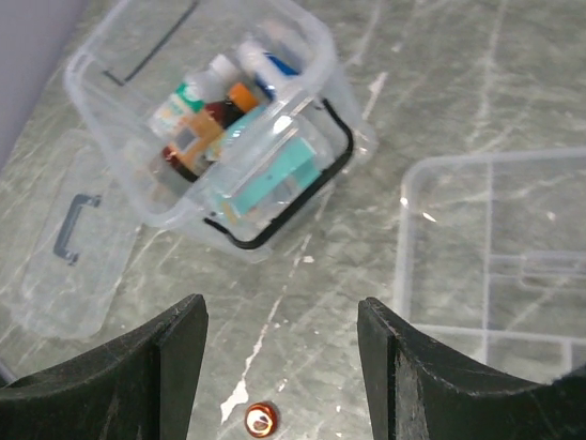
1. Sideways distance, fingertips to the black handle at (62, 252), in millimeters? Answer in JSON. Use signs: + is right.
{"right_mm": -274}
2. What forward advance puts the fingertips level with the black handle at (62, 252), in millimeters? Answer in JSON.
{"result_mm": 230}
